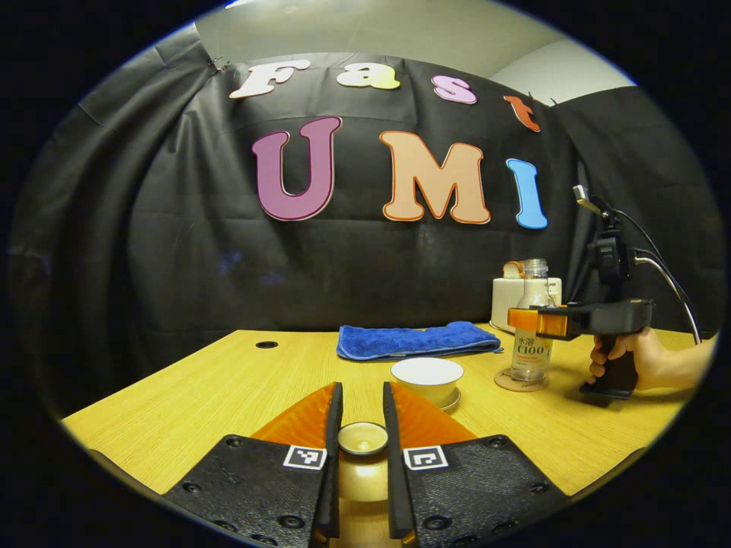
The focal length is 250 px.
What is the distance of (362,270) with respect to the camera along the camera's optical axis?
647 mm

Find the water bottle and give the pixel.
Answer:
(531, 361)

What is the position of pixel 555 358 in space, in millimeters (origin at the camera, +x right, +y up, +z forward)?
(365, -180, 335)

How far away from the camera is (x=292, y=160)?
0.579 m

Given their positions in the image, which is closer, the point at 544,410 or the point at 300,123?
the point at 544,410

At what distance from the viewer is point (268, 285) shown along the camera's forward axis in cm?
63.1

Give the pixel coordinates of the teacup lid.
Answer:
[362,438]

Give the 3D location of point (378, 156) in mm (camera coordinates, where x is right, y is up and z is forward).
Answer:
(37, 386, 629)

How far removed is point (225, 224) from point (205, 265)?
0.474ft

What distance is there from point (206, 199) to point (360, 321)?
2.046ft

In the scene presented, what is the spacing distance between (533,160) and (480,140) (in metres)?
0.253

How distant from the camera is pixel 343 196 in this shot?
62.6cm

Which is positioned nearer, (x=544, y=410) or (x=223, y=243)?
(x=544, y=410)

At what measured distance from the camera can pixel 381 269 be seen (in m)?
0.649

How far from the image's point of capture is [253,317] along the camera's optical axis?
634mm

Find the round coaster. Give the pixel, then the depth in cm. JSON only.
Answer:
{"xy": [513, 384], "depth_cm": 27.0}

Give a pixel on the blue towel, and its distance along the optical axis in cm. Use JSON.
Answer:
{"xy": [418, 339], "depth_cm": 44.3}

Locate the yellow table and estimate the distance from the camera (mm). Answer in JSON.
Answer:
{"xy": [197, 403], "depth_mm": 214}

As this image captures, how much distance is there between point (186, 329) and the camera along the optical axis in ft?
1.817

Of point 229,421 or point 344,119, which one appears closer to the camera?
point 229,421

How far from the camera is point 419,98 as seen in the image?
643 mm

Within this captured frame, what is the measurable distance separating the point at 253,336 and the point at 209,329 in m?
0.155
